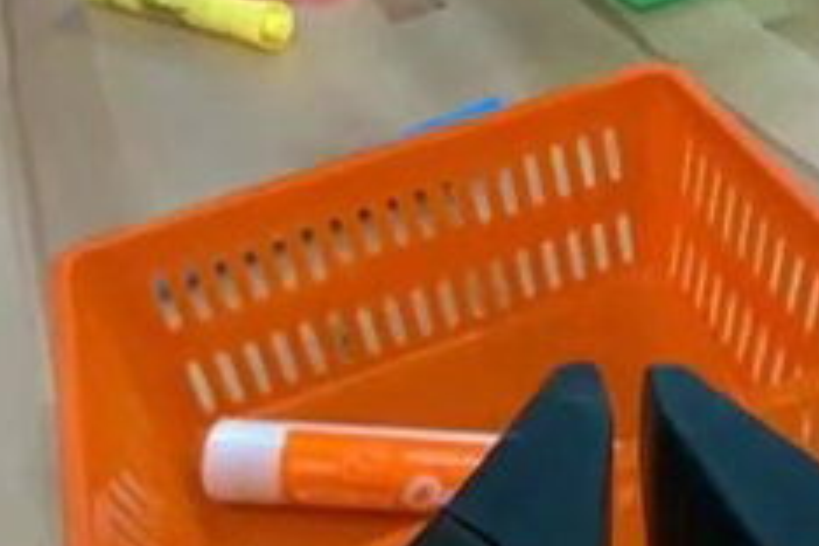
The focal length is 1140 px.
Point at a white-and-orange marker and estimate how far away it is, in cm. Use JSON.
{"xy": [337, 460], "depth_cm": 24.6}
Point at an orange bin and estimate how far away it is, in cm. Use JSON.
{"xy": [474, 274], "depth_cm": 28.4}
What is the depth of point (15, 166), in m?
0.39
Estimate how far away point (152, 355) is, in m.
0.26
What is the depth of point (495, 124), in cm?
27.1
